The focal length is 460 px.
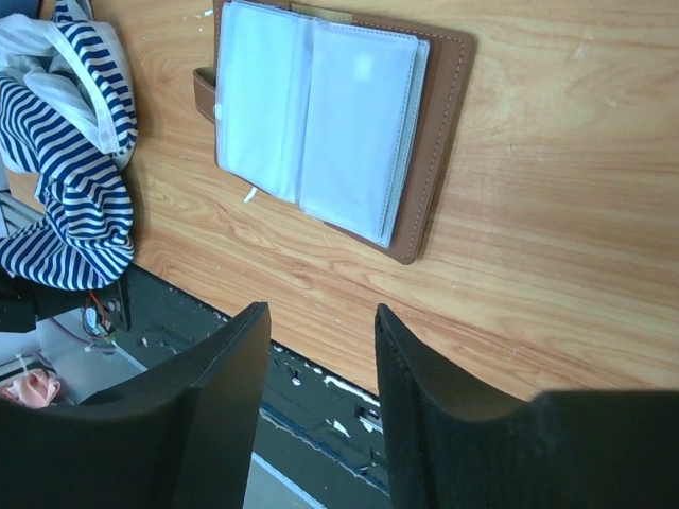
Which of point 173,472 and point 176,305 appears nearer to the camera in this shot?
point 173,472

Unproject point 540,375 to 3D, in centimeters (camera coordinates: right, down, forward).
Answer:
(8.8, 5.3, 20.1)

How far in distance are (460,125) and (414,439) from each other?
155 mm

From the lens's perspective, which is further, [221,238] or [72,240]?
[72,240]

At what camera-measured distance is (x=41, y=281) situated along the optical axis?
448 mm

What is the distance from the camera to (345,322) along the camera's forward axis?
0.273 meters

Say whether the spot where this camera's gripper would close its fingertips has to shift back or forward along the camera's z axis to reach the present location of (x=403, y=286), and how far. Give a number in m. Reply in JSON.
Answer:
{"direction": "forward", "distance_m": 0.087}

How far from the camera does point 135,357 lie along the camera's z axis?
19.90 inches

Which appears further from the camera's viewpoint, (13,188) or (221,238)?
(13,188)

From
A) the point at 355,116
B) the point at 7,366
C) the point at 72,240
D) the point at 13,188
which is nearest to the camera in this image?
the point at 355,116

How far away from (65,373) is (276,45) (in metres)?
0.734

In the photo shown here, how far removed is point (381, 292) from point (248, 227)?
0.364 feet

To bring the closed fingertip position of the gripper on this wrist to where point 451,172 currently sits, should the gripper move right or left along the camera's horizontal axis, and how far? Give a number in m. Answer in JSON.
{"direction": "right", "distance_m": 0.056}

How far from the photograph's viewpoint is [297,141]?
0.238 metres

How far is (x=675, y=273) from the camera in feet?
0.514

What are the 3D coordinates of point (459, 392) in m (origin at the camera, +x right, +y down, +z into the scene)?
(0.020, 0.023, 0.075)

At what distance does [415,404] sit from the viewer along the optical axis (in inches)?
2.71

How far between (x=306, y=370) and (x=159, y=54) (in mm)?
244

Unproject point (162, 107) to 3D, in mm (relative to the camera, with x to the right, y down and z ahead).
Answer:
(-131, -109, 335)

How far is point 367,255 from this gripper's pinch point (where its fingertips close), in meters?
0.100

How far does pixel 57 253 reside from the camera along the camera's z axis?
17.57 inches

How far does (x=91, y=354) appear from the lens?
61.4 centimetres

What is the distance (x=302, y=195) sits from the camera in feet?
0.809

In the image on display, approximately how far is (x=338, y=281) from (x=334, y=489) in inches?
6.45

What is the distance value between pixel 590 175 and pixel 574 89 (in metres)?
0.031

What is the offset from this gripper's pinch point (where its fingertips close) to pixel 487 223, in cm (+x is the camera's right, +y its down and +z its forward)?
(7.1, -3.2, 4.7)

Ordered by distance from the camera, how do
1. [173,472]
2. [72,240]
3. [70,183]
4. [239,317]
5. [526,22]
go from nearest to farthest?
[173,472] → [239,317] → [526,22] → [70,183] → [72,240]
